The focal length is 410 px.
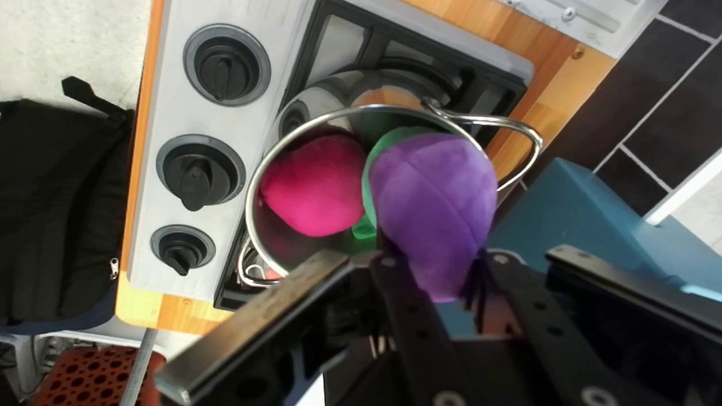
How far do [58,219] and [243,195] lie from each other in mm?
595

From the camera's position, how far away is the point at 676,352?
0.10 m

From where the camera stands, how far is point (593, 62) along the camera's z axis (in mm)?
271

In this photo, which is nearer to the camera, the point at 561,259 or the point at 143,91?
the point at 561,259

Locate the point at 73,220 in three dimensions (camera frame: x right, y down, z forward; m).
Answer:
(-0.510, 0.028, 0.736)

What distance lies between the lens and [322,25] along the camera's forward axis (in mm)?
229

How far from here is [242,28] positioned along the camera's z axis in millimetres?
234

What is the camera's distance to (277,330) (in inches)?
3.75

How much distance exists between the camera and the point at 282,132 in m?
0.23

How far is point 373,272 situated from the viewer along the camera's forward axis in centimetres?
12.1

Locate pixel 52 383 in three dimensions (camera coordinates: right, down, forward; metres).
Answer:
(-0.655, 0.382, 0.881)

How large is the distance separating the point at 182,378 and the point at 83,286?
2.703 feet

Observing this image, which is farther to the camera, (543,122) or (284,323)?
(543,122)

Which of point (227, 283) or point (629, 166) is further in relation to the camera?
point (227, 283)

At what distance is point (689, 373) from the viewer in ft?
0.32

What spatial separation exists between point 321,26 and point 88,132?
78.7 centimetres

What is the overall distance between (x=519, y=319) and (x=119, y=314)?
41.7 centimetres

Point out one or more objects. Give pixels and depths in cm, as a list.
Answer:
- purple plush toy (432, 197): 13.3 cm
- pink toy (315, 186): 22.8 cm
